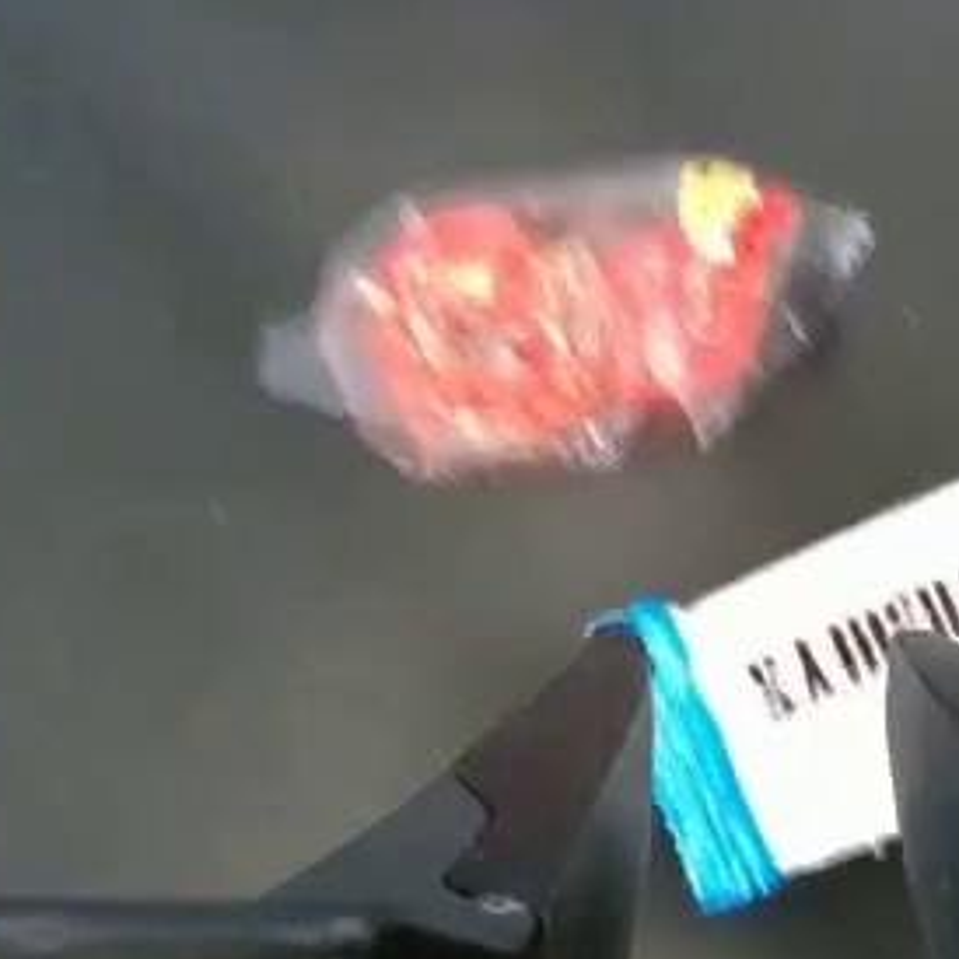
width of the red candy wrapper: 33 mm
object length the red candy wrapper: 75 mm
